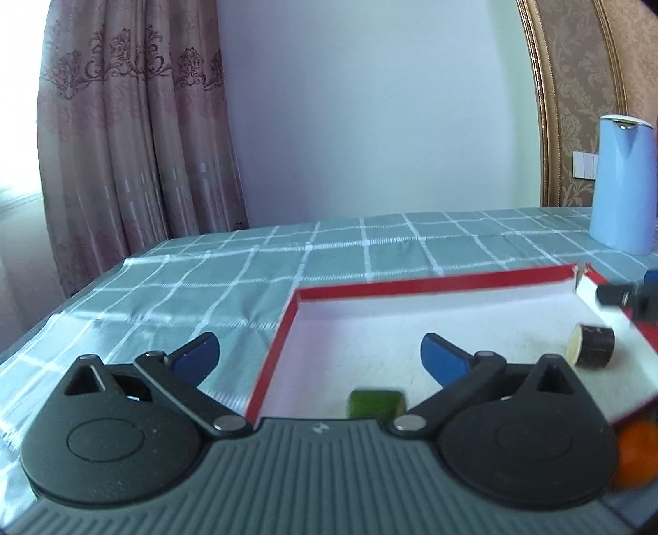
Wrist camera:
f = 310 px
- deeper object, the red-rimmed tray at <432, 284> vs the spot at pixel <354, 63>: spot at pixel <354, 63>
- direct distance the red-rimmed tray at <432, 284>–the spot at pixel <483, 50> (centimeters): 103.7
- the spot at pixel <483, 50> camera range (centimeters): 78.5
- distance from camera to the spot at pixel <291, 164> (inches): 47.6
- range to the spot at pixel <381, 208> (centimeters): 115.7
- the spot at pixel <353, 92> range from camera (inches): 40.1
